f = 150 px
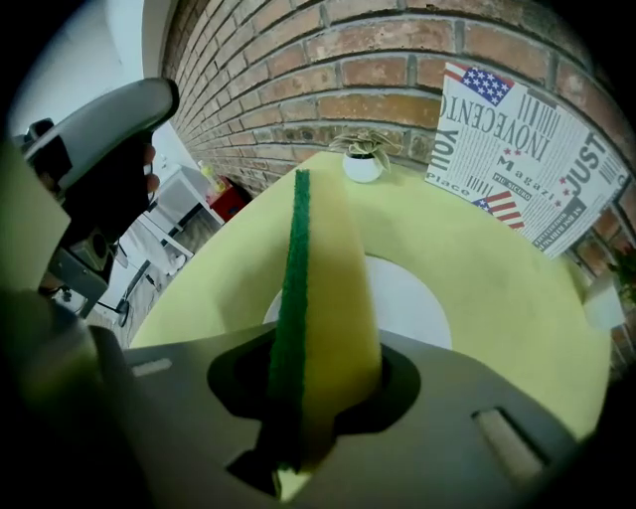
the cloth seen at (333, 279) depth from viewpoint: 3.0 inches
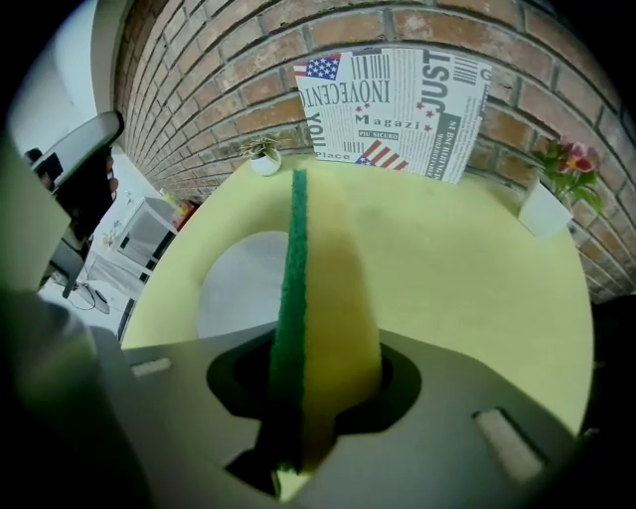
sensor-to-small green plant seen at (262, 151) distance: 9.2 inches
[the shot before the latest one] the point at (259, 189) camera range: 29.4 inches
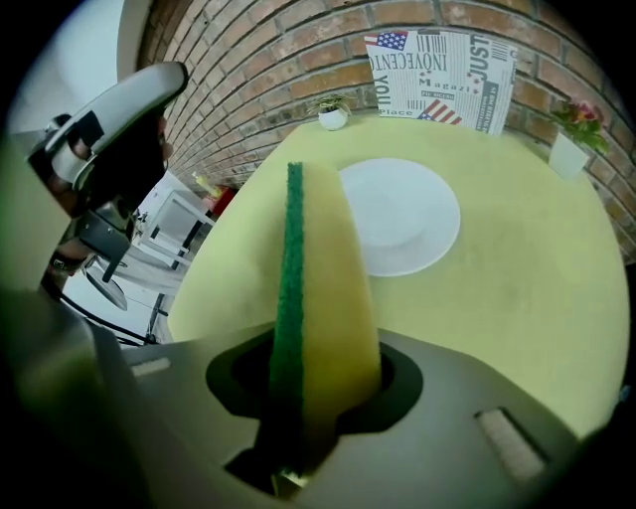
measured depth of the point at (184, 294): 8.2 inches
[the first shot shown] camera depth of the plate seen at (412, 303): 4.2 inches
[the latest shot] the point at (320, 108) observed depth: 9.7 inches
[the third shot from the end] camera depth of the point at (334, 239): 3.5 inches
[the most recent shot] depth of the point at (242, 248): 7.9 inches
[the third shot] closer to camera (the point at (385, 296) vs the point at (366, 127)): The point at (385, 296)
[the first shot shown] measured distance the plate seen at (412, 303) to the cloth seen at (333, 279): 3.2 inches
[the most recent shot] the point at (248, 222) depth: 8.8 inches
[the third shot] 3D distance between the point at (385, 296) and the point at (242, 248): 7.4 inches
